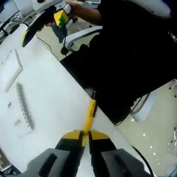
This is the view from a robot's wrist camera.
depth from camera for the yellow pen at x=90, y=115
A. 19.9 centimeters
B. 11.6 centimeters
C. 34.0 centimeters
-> B
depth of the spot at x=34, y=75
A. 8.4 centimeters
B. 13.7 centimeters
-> B
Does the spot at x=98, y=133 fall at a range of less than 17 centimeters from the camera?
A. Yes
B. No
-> A
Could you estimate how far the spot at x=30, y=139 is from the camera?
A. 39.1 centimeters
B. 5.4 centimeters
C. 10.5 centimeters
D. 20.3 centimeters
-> C
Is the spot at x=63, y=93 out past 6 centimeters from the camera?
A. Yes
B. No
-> A
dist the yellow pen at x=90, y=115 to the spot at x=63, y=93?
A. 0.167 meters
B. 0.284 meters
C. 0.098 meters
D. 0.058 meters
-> D
